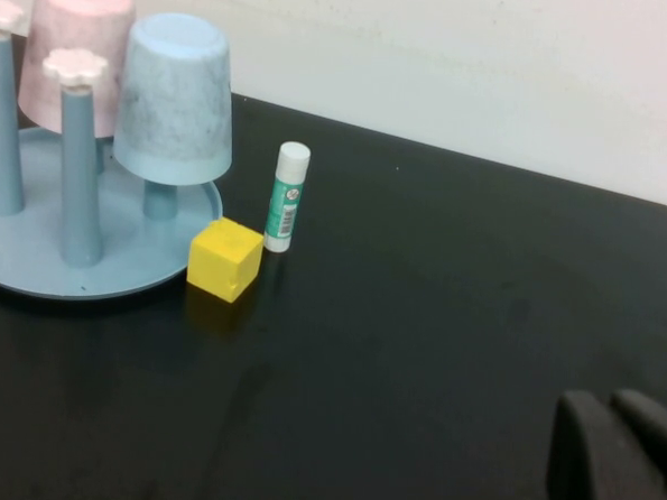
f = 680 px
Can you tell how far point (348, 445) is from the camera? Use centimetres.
Close to 33.8 cm.
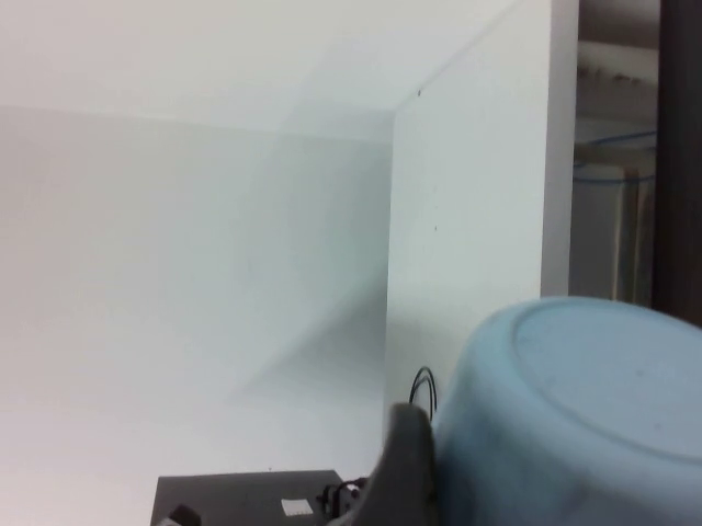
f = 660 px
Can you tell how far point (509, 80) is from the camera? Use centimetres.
Close to 61.5 cm.
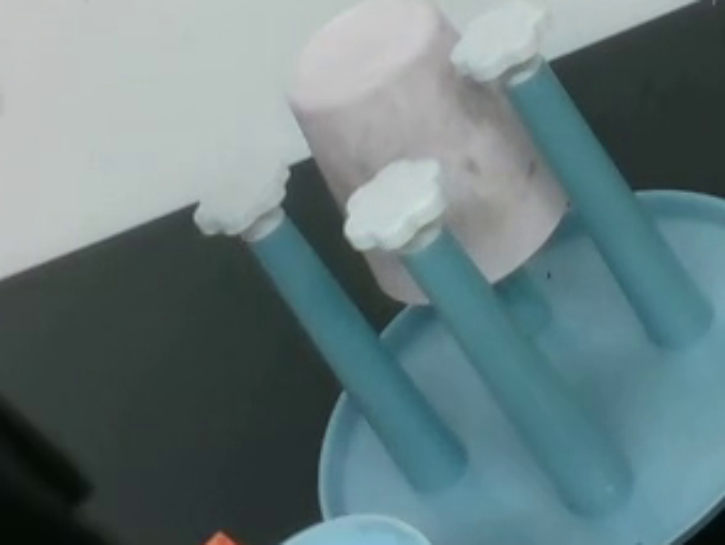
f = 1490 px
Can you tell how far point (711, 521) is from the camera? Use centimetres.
Close to 40.3 cm.
